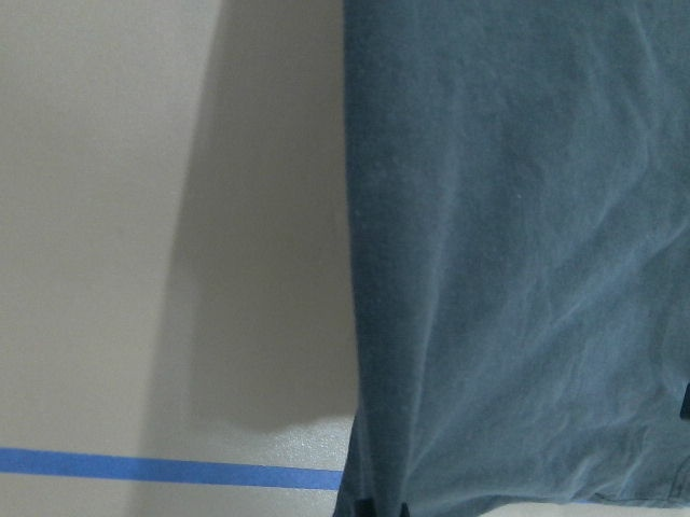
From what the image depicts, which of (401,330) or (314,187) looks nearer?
(401,330)

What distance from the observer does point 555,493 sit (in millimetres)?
290

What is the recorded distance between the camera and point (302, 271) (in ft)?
0.68

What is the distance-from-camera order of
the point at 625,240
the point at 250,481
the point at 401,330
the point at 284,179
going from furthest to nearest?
the point at 625,240, the point at 250,481, the point at 284,179, the point at 401,330

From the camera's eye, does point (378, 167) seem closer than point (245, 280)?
Yes

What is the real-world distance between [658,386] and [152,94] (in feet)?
1.03

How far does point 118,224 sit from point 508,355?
17.1cm

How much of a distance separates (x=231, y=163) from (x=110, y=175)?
41 mm

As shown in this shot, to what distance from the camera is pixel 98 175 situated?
6.74 inches

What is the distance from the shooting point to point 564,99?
0.705 feet

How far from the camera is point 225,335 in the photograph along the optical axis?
200mm

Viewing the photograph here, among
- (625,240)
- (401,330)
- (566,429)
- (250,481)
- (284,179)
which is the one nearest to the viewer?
(401,330)

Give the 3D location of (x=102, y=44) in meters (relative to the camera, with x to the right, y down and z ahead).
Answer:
(-0.079, -0.071, 0.163)

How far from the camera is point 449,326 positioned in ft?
0.66

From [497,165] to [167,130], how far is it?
0.13m

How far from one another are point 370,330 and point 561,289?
116 millimetres

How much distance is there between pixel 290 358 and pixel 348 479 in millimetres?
65

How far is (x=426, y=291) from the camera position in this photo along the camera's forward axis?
0.18 meters

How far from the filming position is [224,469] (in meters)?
0.21

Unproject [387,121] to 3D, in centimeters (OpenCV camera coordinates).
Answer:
(1.4, -4.8, 17.2)

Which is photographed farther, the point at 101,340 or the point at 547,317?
the point at 547,317

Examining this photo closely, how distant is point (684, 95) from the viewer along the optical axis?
247 millimetres

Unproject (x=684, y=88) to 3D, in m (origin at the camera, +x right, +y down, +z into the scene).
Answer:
(0.167, -0.085, 0.246)
